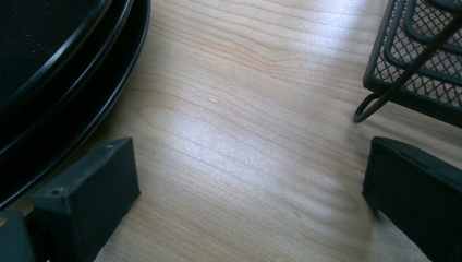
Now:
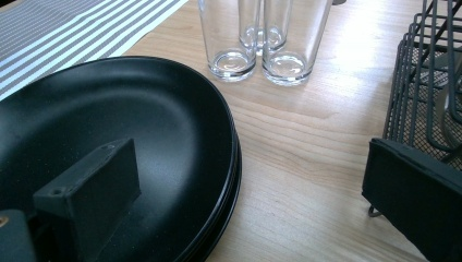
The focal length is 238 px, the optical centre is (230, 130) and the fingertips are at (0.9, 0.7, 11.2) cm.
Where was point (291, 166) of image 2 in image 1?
[242, 54]
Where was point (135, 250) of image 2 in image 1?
out of view
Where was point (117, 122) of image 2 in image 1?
out of view
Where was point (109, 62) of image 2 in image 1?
out of view
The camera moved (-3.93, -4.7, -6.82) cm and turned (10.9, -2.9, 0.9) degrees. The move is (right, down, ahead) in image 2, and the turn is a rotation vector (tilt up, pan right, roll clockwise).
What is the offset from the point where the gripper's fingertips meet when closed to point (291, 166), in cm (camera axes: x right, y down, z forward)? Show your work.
Match in image 1: (242, 54)
Lens distortion: small
Corrected for the turn = (242, 54) rotated by (-10.9, 2.9, -0.9) degrees = (253, 101)
Shift in y = 101 − 166 = -65 px
Pixels from centre = 101 − 130 = -29 px
Depth = (focal length × move down − pixels from centre × move ahead) / shift = (238 × (-4.7) − (-29) × (-6.82)) / (-65) = (-1118.6 − 197.78) / (-65) = -1316.38 / (-65) = 20.3 cm
Right of the camera = (x − centre x) × depth / focal length = (291 − 230) × 20.3 / 238 = 5.2 cm
Down from the camera = (y − centre y) × depth / focal length = (166 − 130) × 20.3 / 238 = 3.1 cm
Offset = (right, down, depth) − fingertips = (5.2, 3.1, 20.3) − (0.9, 0.7, 11.2) = (4.3, 2.4, 9.1) cm
Would closing now pinch that exact spot? no
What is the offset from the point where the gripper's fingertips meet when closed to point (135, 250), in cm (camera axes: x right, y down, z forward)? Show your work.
Match in image 1: out of view, so can't triangulate
Estimated depth ≈ 15.3 cm
Right of the camera = (x − centre x) × depth / focal length = (135 − 230) × 15.3 / 238 = -6.1 cm
Down from the camera = (y − centre y) × depth / focal length = (250 − 130) × 15.3 / 238 = 7.7 cm
Offset = (right, down, depth) − fingertips = (-6.1, 7.7, 15.3) − (0.9, 0.7, 11.2) = (-7.0, 7.0, 4.1) cm
Would closing now pinch that exact spot? no
